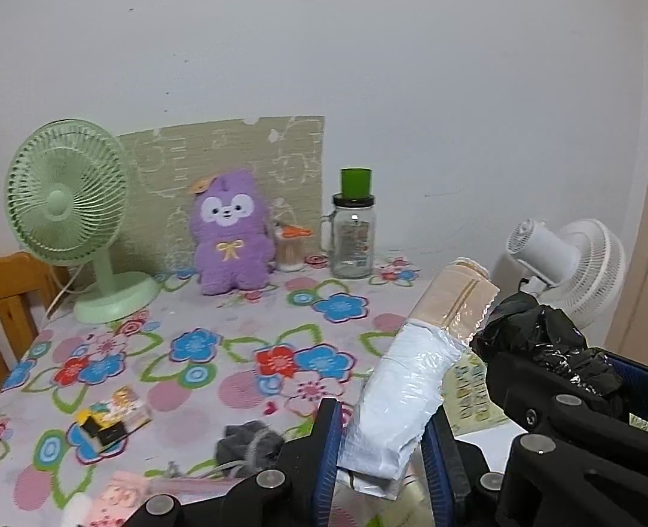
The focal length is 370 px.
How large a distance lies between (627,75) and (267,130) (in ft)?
3.533

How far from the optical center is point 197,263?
1.983 ft

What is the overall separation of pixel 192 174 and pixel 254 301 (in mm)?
289

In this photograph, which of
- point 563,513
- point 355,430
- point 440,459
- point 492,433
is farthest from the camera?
point 492,433

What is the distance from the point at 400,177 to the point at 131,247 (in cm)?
57.5

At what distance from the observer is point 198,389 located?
0.380 m

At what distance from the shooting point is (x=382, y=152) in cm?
72.9

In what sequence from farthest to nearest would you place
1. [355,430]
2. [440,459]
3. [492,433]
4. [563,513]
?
[492,433] > [355,430] > [440,459] > [563,513]

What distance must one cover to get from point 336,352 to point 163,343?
0.243m

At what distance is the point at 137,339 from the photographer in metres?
0.480

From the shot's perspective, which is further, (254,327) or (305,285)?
(305,285)

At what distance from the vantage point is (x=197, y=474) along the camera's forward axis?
0.271 metres

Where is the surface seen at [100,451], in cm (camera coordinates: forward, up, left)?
(28.1, -17.1, 23.1)

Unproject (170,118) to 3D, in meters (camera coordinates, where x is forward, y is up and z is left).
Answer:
(0.622, 0.280, 0.297)

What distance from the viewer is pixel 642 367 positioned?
9.1 centimetres

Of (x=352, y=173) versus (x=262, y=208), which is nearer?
(x=352, y=173)

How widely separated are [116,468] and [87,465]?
0.037 meters

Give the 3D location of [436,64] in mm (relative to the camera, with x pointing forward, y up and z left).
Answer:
(677, 433, -218)

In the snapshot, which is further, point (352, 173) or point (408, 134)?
point (408, 134)

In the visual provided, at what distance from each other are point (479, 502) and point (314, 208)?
705 millimetres

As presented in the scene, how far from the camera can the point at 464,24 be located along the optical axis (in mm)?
647

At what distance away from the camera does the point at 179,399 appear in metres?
0.363

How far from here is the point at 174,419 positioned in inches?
13.16
